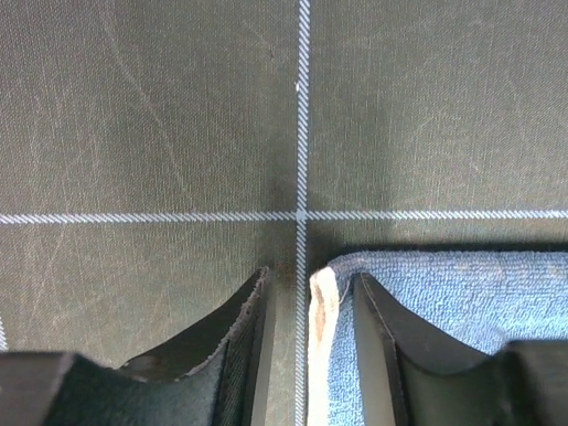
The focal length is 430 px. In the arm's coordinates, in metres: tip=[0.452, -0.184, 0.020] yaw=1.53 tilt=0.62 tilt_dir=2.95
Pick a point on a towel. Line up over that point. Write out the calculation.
Towel: pixel (490, 298)
Where the gripper would land: (313, 281)
Offset right in the image ~ 0.063 m
Offset up in the image ~ -0.007 m
Image right, in the arm's axes = (cos(yaw), sin(yaw)) = (cos(1.53), sin(1.53)) = (0.041, 0.999)
Image up, in the arm's axes = (-sin(yaw), cos(yaw)) = (-0.999, 0.041)
Move = offset right * image right + offset up * image up = 0.063 * (0.041, 0.999) + (-0.007) * (-0.999, 0.041) = (0.010, 0.063) m
New position = tip + move = (0.452, -0.184) + (0.010, 0.063) = (0.462, -0.121) m
Distance to move = sqrt(0.010**2 + 0.063**2) = 0.064 m
Lined up before the move (within 0.02 m)? 0.064 >= 0.02, so no
